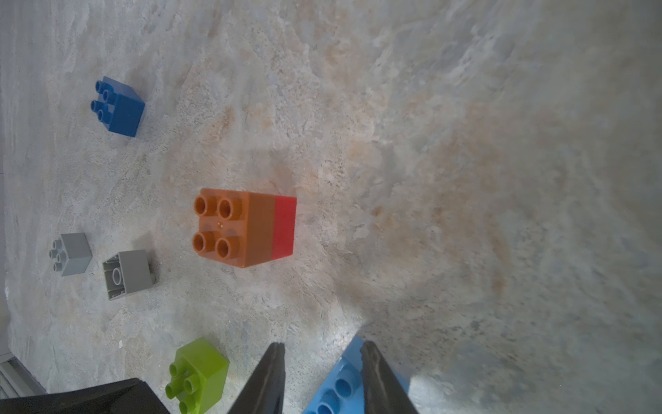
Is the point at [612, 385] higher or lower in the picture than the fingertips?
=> Lower.
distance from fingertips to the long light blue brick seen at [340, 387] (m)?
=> 0.020 m.
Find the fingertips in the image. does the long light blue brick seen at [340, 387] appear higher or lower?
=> Lower.
